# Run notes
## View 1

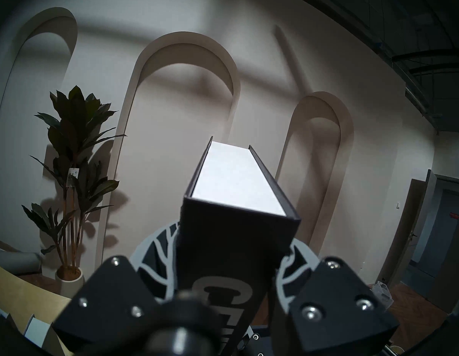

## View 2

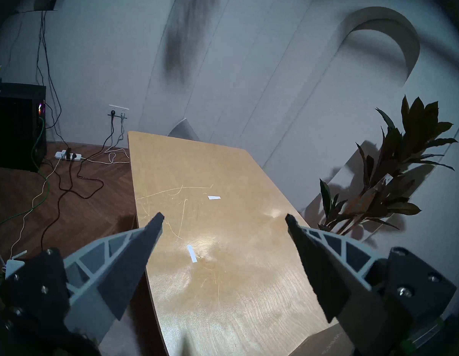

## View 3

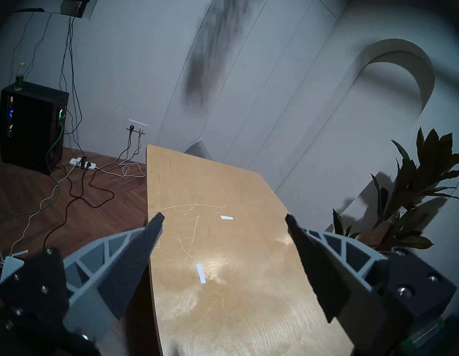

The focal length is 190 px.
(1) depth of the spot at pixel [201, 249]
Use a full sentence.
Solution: The depth at the spot at pixel [201, 249] is 0.43 m.
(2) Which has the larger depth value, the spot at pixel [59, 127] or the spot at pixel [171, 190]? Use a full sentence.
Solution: Checking the spot at pixel [59, 127] against the spot at pixel [171, 190], the farther from the camera turns out to be the spot at pixel [59, 127].
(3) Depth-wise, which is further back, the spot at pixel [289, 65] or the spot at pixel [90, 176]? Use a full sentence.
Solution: Of the spot at pixel [289, 65] and the spot at pixel [90, 176], the more remote from the camera is the spot at pixel [289, 65].
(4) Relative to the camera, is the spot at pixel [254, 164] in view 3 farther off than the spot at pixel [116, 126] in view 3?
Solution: yes
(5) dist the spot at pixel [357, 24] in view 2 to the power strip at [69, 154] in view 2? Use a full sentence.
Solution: distance from the spot at pixel [357, 24] in view 2 to the power strip at [69, 154] in view 2 is roughly 2.79 m
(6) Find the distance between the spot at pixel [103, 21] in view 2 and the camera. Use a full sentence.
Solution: The camera is separated from the spot at pixel [103, 21] in view 2 by 1.03 m.
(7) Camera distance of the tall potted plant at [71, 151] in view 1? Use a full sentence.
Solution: The z-distance from the camera to the tall potted plant at [71, 151] in view 1 is 1.03 m.
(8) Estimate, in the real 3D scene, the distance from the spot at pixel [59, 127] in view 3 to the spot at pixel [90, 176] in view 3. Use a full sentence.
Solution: The 3D distance between the spot at pixel [59, 127] in view 3 and the spot at pixel [90, 176] in view 3 comes to 0.44 m.
